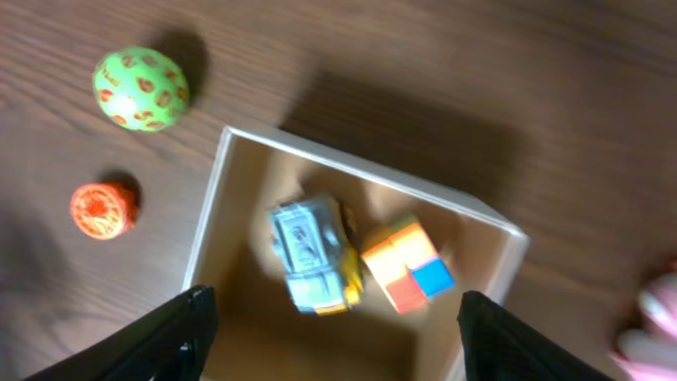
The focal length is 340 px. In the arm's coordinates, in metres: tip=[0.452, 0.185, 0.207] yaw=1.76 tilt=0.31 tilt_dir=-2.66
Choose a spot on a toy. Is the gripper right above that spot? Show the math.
Toy: at (140, 79)
Spot straight below the gripper: (358, 197)
Gap right in the picture ≈ -0.159 m
Gap up in the picture ≈ 0.094 m
Picture right, in the arm's axes = (cos(yaw), sin(yaw)) = (cos(1.76), sin(1.76)) = (-0.188, 0.982)
Picture up, in the arm's axes = (-sin(yaw), cos(yaw)) = (-0.982, -0.188)
Move = gap right · picture right + gap up · picture up = -0.159 · (-0.188, 0.982) + 0.094 · (-0.982, -0.188) = (-0.062, -0.174) m
Goal = tip + move = (0.452, 0.185) + (-0.062, -0.174) = (0.390, 0.011) m
Length of the move = √((-0.062)² + (-0.174)²) = 0.185 m
Lined up (within 0.02 m)? 0.185 ≥ 0.02, so no
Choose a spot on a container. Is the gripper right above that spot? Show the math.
Container: at (372, 344)
Spot straight below the gripper: (358, 197)
Gap right in the picture ≈ 0.015 m
Gap up in the picture ≈ -0.142 m
Picture right, in the arm's axes = (cos(yaw), sin(yaw)) = (cos(1.76), sin(1.76)) = (-0.188, 0.982)
Picture up, in the arm's axes = (-sin(yaw), cos(yaw)) = (-0.982, -0.188)
Move = gap right · picture right + gap up · picture up = 0.015 · (-0.188, 0.982) + (-0.142) · (-0.982, -0.188) = (0.137, 0.041) m
Goal = tip + move = (0.452, 0.185) + (0.137, 0.041) = (0.589, 0.226) m
Length of the move = √(0.137² + 0.041²) = 0.143 m
Lined up (within 0.02 m)? 0.143 ≥ 0.02, so no
